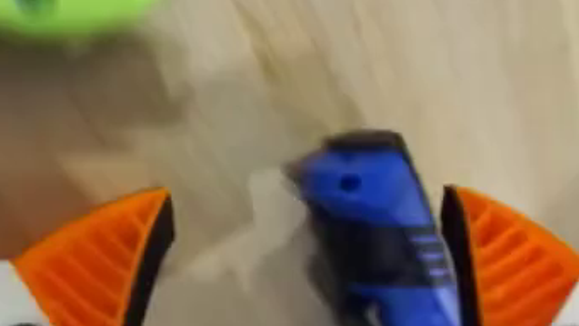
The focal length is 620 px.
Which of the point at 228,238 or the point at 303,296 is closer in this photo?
the point at 228,238

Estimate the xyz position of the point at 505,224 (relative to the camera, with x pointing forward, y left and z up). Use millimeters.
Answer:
(176, -61, -18)

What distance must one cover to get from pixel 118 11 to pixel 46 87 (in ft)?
0.11

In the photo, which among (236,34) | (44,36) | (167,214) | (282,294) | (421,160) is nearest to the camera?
(44,36)

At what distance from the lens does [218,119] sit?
0.21 metres

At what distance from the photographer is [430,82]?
27.2 centimetres

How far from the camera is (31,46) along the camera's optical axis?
0.564 ft

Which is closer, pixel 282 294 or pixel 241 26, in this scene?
pixel 241 26

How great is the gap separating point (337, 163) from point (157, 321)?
82 mm

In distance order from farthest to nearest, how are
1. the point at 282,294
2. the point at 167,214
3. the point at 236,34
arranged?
the point at 282,294, the point at 236,34, the point at 167,214

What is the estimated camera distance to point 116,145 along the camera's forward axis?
191 mm

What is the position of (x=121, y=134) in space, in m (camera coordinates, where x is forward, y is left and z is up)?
(0.192, 0.052, 0.009)

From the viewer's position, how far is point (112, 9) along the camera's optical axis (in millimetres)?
162

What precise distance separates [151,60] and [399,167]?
0.09 meters

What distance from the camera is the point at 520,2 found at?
0.30 m

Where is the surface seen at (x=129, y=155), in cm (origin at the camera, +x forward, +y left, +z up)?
(19.5, 5.0, 0.2)

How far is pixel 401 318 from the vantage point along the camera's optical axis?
0.23 metres

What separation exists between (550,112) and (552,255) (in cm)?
18.9

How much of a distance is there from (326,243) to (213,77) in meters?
0.08

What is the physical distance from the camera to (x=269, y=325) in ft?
0.79

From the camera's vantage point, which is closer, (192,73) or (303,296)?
(192,73)

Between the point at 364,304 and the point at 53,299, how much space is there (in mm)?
119

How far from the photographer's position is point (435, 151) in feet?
0.93
